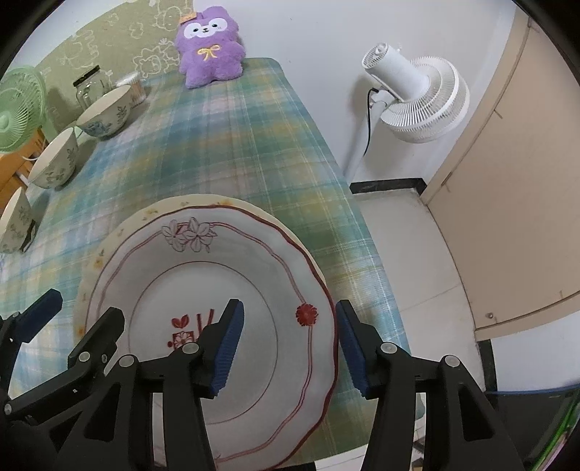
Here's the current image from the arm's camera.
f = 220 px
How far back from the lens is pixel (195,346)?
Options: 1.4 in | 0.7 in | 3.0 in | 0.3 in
3.0 in
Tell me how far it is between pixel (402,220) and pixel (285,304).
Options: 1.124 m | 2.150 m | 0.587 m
1.124 m
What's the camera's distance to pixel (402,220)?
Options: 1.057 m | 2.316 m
1.057 m
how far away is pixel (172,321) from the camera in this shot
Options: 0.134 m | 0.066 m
0.134 m
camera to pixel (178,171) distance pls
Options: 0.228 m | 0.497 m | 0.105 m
0.228 m
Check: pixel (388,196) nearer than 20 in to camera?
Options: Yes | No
No
